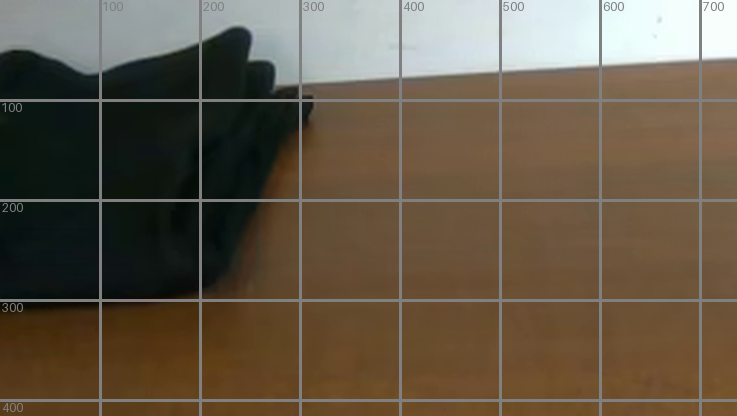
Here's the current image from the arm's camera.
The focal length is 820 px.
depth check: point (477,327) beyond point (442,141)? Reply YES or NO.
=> NO
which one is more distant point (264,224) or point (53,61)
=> point (53,61)
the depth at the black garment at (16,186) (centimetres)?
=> 48.2
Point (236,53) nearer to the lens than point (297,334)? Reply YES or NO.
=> NO
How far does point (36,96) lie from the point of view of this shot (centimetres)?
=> 56.7
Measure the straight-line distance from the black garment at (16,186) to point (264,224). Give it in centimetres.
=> 14.5
